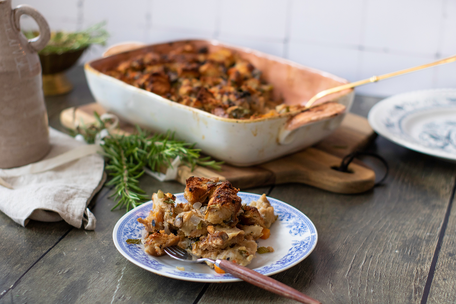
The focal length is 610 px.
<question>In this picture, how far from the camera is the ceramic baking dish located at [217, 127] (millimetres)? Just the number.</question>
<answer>672</answer>
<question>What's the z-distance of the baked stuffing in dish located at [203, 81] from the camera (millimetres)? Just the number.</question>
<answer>808</answer>
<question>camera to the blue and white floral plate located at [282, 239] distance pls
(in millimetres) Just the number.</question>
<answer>573</answer>
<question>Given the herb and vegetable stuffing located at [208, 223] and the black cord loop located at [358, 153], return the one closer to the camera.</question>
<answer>herb and vegetable stuffing</answer>
